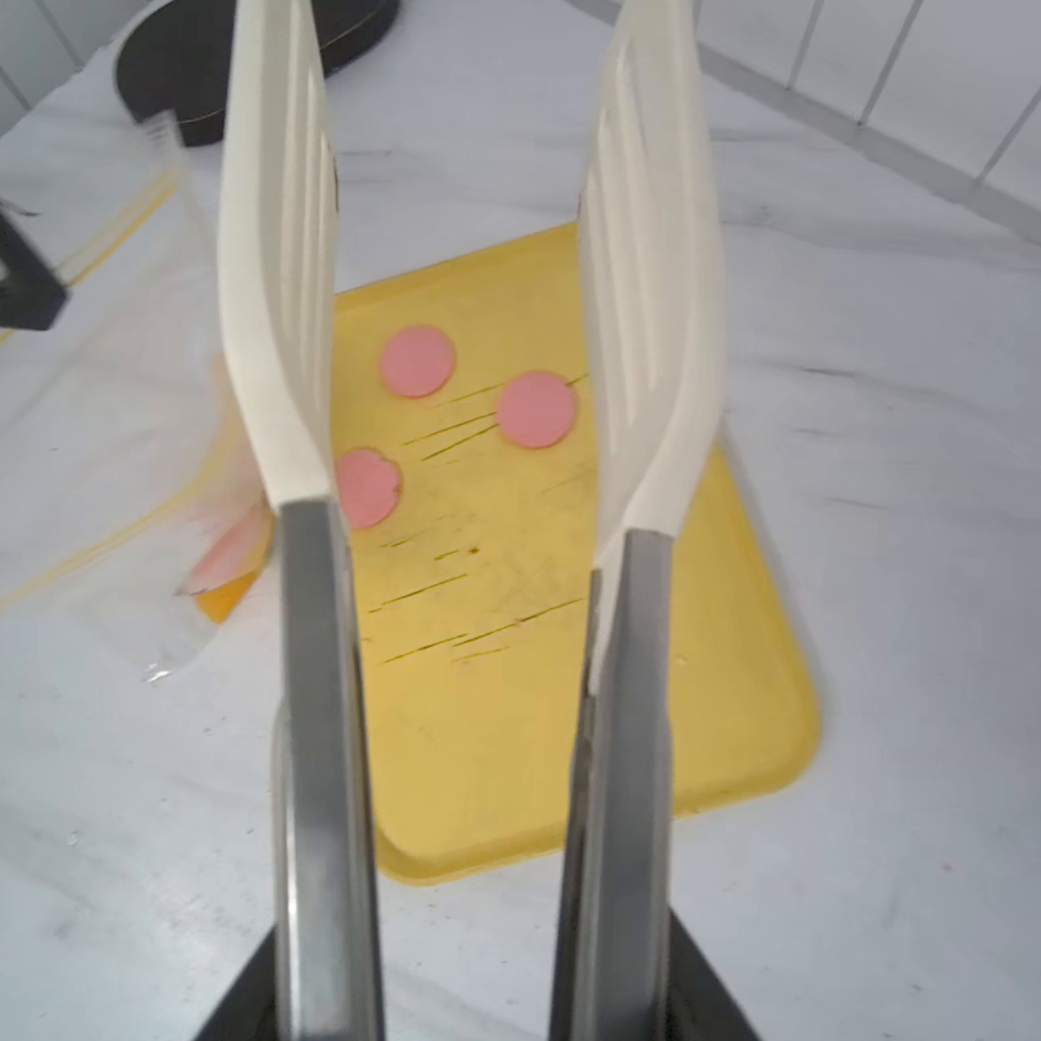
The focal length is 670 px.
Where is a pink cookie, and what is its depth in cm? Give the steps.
Location: (539, 399)
Opposite edges: (537, 371), (537, 447)
Size in pixels = 447 - 371 = 76 px
Physical size ≈ 4.2 cm
Depth = focal length · physical size / size in pixels = 670 · 4.2 / 76 = 37.0 cm
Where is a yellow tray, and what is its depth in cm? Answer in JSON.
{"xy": [472, 566], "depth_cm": 35.0}
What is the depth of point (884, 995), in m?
0.28
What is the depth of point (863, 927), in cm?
28.6
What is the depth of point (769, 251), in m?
0.39
